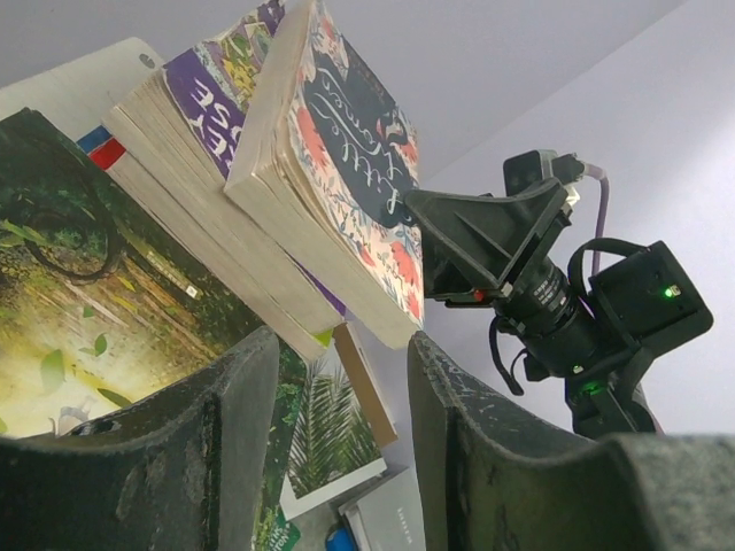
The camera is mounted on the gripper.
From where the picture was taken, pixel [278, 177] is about 18.9 cm away.
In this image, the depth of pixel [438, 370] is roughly 10.8 cm.
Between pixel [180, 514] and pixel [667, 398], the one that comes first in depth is pixel [180, 514].
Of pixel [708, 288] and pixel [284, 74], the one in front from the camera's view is pixel [284, 74].
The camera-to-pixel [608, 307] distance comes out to 35.5 cm.
